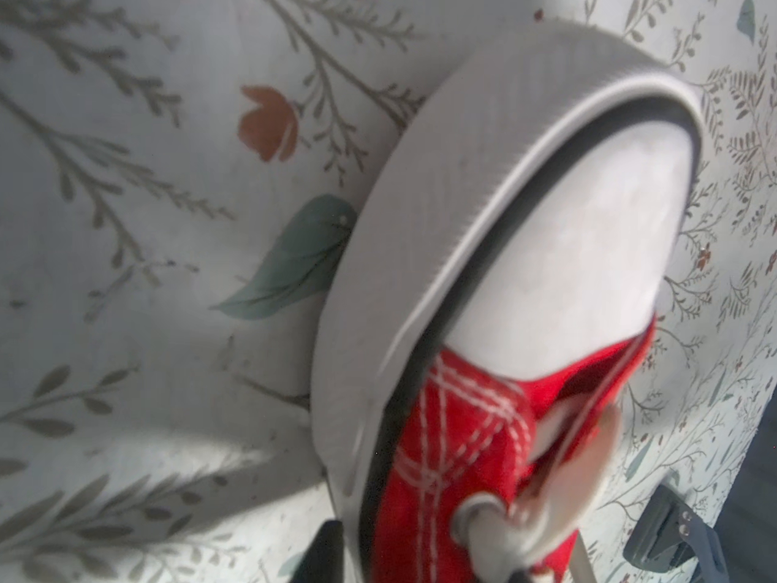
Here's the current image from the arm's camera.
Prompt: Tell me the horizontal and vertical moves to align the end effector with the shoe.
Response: right 1.3 cm, up 5.4 cm

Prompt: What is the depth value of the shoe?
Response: ~6.6 cm

